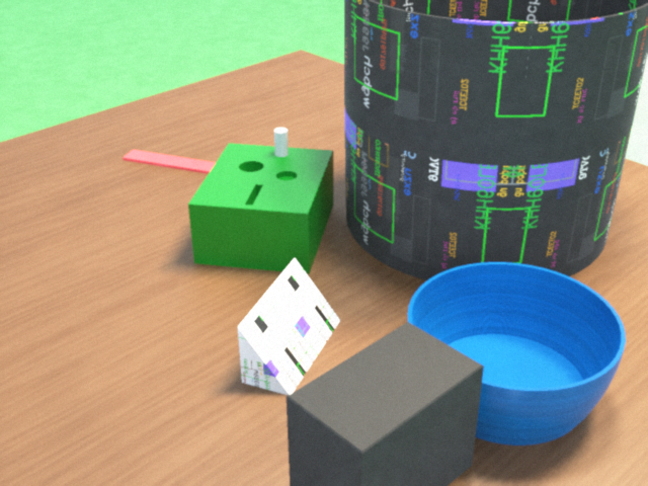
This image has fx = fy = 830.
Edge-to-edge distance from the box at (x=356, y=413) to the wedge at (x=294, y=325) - 0.07 m
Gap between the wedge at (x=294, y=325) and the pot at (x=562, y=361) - 0.07 m
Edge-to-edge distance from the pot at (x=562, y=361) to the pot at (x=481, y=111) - 0.05 m
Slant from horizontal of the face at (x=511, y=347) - 0°
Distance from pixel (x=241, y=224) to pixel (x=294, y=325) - 0.12 m
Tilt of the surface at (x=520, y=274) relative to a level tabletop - 86°
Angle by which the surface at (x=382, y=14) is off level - 90°
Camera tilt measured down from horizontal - 31°
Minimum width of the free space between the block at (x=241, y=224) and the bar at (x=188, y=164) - 0.05 m
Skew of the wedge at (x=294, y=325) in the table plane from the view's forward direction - 23°
